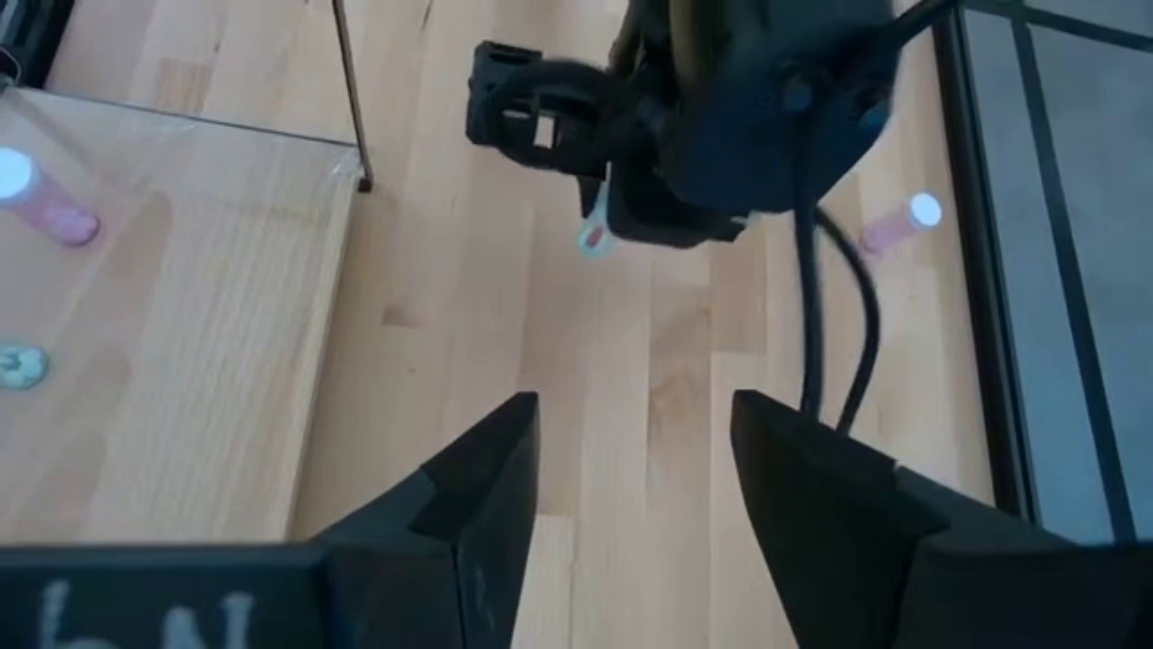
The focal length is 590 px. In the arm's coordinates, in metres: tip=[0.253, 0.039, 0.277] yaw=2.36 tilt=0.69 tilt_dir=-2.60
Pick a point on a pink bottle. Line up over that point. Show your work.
Pink bottle: pixel (33, 197)
Going straight down, the gripper lands at: (501, 483)
Gap right in the image ≈ -0.235 m
Gap up in the image ≈ 0.123 m
Image right, in the arm's axes = (cos(yaw), sin(yaw)) = (cos(2.36), sin(2.36)) = (-0.710, 0.704)
Image up, in the arm's axes = (-sin(yaw), cos(yaw)) = (-0.704, -0.710)
Move = gap right × image right + gap up × image up = -0.235 × (-0.710, 0.704) + 0.123 × (-0.704, -0.710) = (0.080, -0.253) m
New position = tip + move = (0.253, 0.039) + (0.080, -0.253) = (0.333, -0.214) m
Distance to move = √(0.080² + (-0.253)²) = 0.265 m
Lined up to begin with (within 0.02 m)? 0.265 ≥ 0.02, so no
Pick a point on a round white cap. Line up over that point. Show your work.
Round white cap: pixel (926, 213)
Going straight down, the gripper lands at: (501, 483)
Gap right in the image ≈ 0.306 m
Gap up in the image ≈ 0.195 m
Image right, in the arm's axes = (cos(yaw), sin(yaw)) = (cos(2.36), sin(2.36)) = (-0.710, 0.704)
Image up, in the arm's axes = (-sin(yaw), cos(yaw)) = (-0.704, -0.710)
Move = gap right × image right + gap up × image up = 0.306 × (-0.710, 0.704) + 0.195 × (-0.704, -0.710) = (-0.355, 0.077) m
New position = tip + move = (0.253, 0.039) + (-0.355, 0.077) = (-0.102, 0.116) m
Distance to move = √((-0.355)² + 0.077²) = 0.363 m
Lined up to begin with (within 0.02 m)? 0.363 ≥ 0.02, so no
